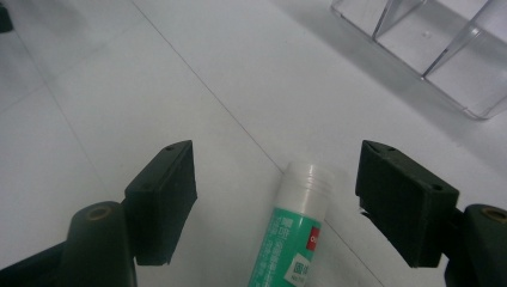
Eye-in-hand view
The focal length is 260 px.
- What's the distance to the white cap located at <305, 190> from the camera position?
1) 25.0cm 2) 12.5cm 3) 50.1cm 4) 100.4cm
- 2
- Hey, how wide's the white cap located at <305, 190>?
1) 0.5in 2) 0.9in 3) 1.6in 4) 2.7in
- 2
